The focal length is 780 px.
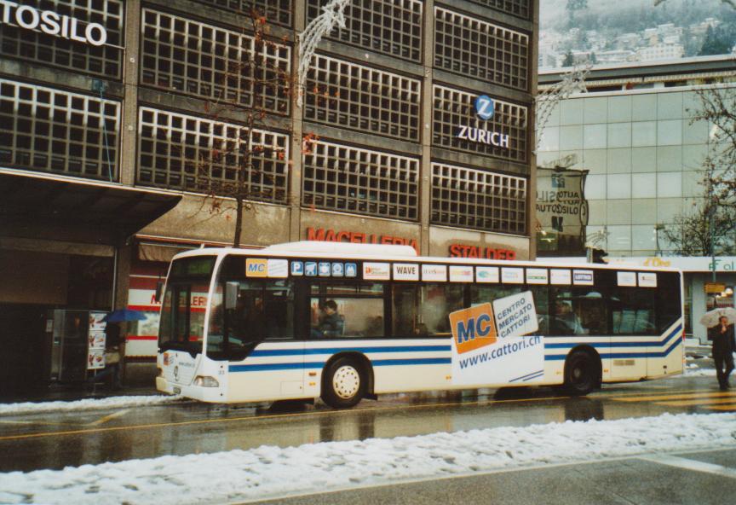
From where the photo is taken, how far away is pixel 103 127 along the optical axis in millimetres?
22094

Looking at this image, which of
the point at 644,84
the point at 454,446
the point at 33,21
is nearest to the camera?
the point at 454,446

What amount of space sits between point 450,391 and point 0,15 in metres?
15.2

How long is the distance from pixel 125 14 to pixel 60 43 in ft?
7.08

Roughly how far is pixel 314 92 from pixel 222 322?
8.57m

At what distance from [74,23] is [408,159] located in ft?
43.3

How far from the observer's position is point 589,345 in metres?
18.3

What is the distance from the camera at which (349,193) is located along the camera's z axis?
28188 millimetres

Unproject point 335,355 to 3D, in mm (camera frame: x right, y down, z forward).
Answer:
(-629, 1968, 14906)

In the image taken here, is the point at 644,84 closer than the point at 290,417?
No

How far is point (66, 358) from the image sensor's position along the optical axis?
19.6m

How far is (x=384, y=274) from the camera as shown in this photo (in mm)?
15625

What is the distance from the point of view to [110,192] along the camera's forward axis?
17.9 meters

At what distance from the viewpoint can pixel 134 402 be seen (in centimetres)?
1606

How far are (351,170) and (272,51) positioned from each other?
513 centimetres

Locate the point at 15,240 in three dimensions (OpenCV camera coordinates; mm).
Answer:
(-8713, -306, 19234)

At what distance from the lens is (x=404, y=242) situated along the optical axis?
2942cm

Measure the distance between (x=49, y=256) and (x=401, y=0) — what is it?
53.4ft

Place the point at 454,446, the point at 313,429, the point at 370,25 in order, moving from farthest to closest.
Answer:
the point at 370,25
the point at 313,429
the point at 454,446

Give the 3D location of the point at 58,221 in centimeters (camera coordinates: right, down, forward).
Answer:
(-794, -80, 1994)

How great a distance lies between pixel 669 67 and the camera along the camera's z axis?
72.2 meters

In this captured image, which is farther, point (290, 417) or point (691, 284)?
point (691, 284)
